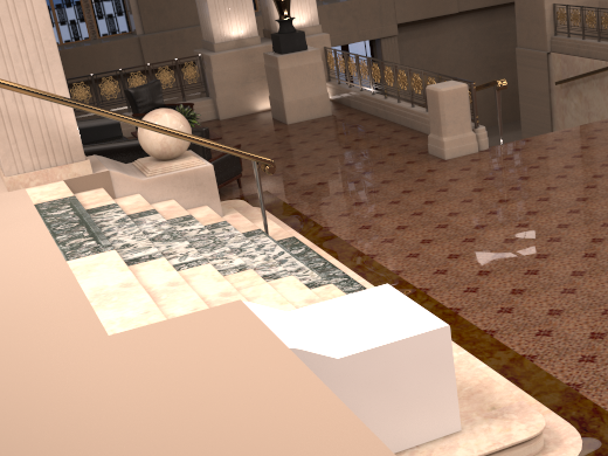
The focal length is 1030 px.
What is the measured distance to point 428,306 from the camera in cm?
797

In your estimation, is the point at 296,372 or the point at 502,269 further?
the point at 502,269

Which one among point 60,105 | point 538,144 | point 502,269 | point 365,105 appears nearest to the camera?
point 502,269

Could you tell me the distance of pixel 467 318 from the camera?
7.63 metres

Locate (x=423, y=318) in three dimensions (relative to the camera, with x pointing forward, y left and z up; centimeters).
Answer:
(570, -67, -50)

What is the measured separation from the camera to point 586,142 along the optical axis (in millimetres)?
11959

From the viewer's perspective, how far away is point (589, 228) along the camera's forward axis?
29.9 feet

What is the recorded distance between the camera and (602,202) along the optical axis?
9.75 metres

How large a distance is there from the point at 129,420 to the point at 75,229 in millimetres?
3429

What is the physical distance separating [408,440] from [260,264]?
2793 mm

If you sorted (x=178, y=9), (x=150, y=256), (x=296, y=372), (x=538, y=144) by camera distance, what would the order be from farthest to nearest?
(x=178, y=9) → (x=538, y=144) → (x=150, y=256) → (x=296, y=372)

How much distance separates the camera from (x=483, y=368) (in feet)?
22.2

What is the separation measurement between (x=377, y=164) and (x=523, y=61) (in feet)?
24.4

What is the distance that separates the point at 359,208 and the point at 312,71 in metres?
4.96

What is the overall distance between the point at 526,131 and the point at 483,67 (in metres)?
7.05

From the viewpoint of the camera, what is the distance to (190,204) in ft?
32.8

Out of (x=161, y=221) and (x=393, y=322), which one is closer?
(x=393, y=322)

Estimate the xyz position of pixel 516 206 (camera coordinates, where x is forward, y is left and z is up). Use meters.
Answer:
(10.05, -2.08, 0.22)

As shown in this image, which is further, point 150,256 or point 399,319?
point 150,256

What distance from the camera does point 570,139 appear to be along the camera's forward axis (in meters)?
12.2

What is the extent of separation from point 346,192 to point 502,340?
4.51m

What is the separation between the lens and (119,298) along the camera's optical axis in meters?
6.32

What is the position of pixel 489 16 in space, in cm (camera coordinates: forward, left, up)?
(2561, -455, 514)
